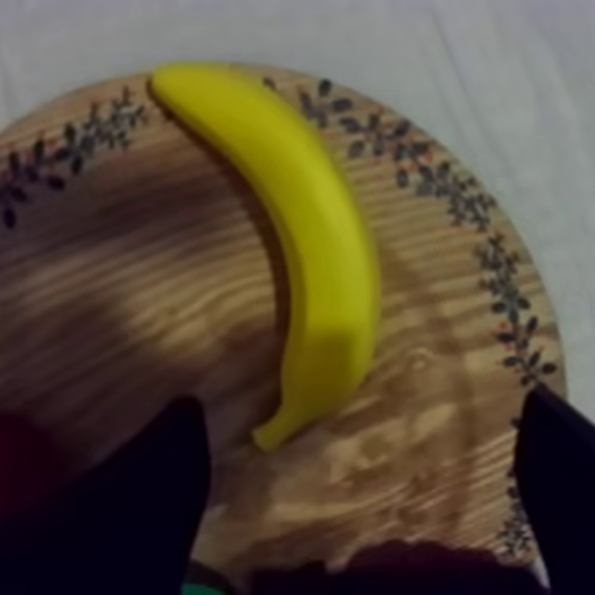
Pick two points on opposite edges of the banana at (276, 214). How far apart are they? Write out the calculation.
Physical size ≈ 14.4 cm
Endpoints: (234, 68), (333, 410)
Apparent size = √((333 − 234)² + (410 − 68)²) = 356 px
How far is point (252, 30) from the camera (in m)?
0.26
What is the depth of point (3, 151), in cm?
21.3
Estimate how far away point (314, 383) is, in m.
0.24
